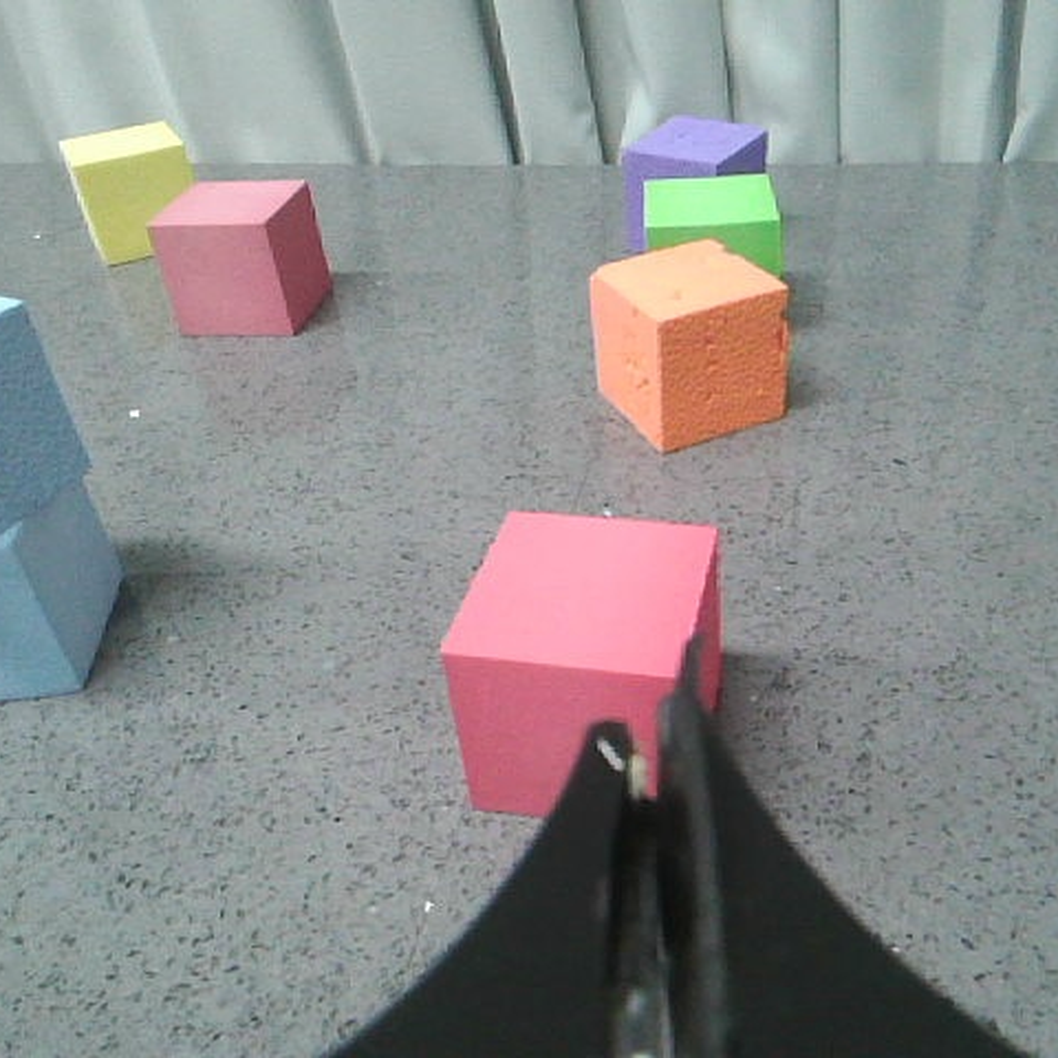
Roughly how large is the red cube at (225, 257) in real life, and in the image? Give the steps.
Real size ≈ 8.3 cm
Edge pixels: (157, 257), (325, 257)
Size in the image = 325 − 157 = 168 px
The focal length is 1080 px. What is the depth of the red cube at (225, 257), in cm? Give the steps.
Distance = focal length × real size / size in the image = 1080 × 8.3 / 168 = 53.4 cm
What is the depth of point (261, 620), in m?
0.375
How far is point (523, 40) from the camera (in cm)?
70.6
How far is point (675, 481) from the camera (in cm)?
43.0
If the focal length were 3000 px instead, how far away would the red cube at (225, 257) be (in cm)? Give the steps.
Distance = focal length × real size / size in the image = 3000 × 8.3 / 168 = 148.2 cm
